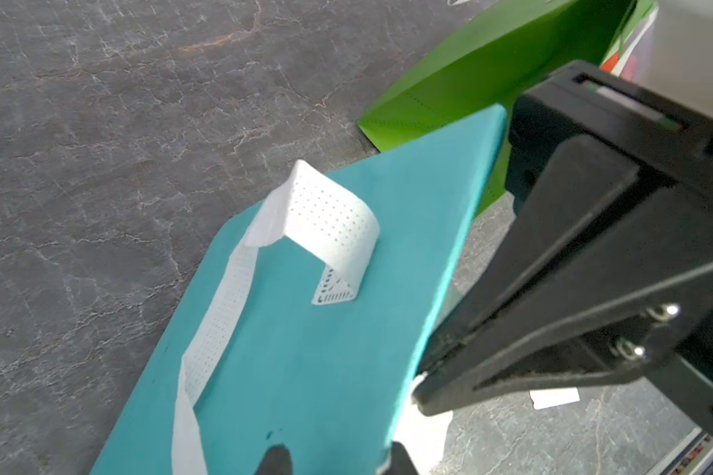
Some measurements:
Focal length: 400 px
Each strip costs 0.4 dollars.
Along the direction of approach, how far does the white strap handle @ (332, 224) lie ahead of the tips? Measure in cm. The approach depth from the fingertips to the white strap handle @ (332, 224) is about 4.7 cm.
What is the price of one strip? 0.4 dollars
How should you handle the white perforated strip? Grip it gently and pull slowly, since it looks thin and could tear or crease.
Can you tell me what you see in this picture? A flat teal object with a white perforated strip on it is next to a black mechanical gripper, with something green behind it and a dark grey, marble-patterned surface below.
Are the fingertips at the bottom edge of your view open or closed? They are open, with a gap between the two dark tips.
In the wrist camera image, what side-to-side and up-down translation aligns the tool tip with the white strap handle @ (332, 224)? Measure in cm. The planar move that aligns the end effector with the white strap handle @ (332, 224) is 0.2 cm to the right and 3.8 cm up.
